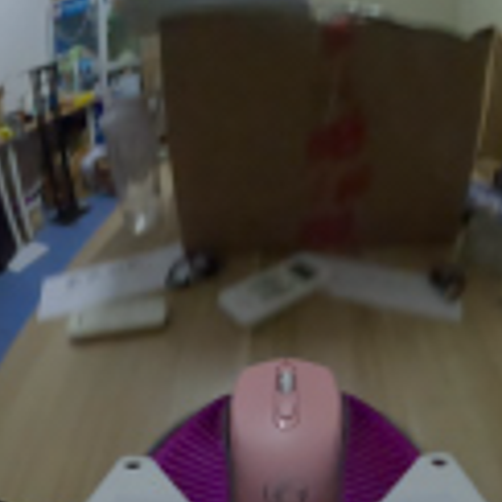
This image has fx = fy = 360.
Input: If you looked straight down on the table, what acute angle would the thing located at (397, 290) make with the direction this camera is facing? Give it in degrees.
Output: 58
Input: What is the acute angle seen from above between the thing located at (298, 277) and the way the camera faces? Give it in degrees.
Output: 56
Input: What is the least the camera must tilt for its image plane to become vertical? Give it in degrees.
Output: 32
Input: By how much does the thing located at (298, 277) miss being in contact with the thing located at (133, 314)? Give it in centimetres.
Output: 6
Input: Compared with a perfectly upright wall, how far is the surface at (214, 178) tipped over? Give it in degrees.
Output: 1
